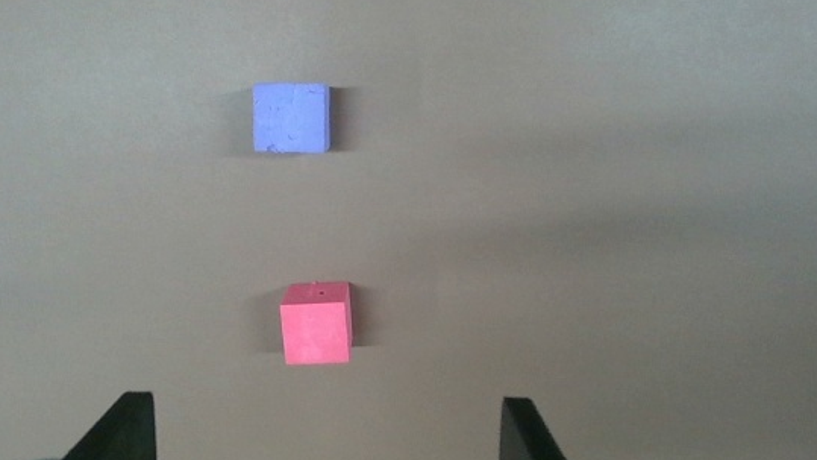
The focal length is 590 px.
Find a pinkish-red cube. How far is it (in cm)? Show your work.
Position in the image: (316, 308)
Endpoints: (316, 283), (316, 363)
Span in pixels = 363 - 283 = 80 px
Real span ≈ 7.8 cm
Depth = focal length × real span / span in pixels = 590 × 7.8 / 80 = 57.5 cm
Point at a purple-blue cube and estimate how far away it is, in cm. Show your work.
Position in the image: (291, 111)
Endpoints: (253, 118), (328, 118)
Span in pixels = 328 - 253 = 75 px
Real span ≈ 6.4 cm
Depth = focal length × real span / span in pixels = 590 × 6.4 / 75 = 50.3 cm
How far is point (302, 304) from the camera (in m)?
0.538
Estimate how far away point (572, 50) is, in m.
0.546
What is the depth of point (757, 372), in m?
0.597
